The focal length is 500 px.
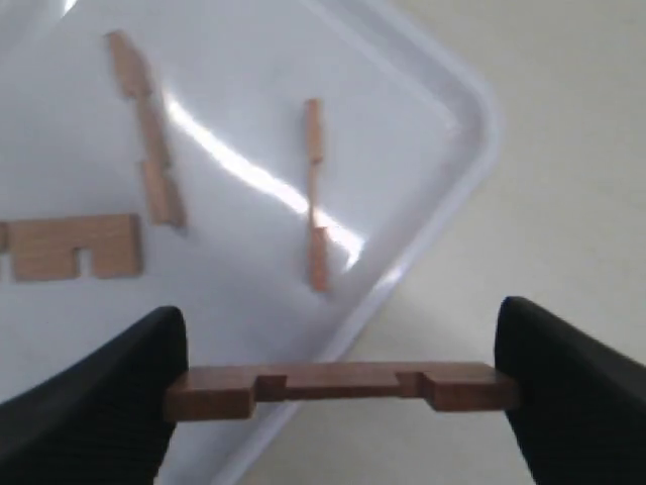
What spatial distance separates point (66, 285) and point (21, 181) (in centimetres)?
4.6

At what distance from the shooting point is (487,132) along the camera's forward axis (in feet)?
0.69

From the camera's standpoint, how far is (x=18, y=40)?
0.21m

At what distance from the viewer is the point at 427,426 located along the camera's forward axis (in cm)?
20.9

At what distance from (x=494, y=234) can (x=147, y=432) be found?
164 mm

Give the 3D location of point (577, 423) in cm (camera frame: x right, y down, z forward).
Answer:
(4.4, 3.4, 8.5)

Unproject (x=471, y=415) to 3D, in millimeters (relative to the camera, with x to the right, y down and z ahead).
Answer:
(63, 81, 210)

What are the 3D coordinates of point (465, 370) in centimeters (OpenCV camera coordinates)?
(3.3, 3.4, 11.6)

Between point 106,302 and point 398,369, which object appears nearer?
point 398,369

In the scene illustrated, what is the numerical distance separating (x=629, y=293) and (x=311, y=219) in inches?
5.57

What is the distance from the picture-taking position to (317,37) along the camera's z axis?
22.0 centimetres

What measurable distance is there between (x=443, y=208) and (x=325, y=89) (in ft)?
0.24

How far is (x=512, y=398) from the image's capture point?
0.11m

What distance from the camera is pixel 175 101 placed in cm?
21.3

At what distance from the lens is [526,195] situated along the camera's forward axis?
21.9 centimetres

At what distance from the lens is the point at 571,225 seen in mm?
219

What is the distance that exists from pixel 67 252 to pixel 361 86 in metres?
0.14

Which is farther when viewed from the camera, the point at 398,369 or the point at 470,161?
the point at 470,161

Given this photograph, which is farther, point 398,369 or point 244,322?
point 244,322

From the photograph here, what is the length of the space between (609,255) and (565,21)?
0.351ft

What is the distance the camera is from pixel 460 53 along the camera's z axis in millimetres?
224
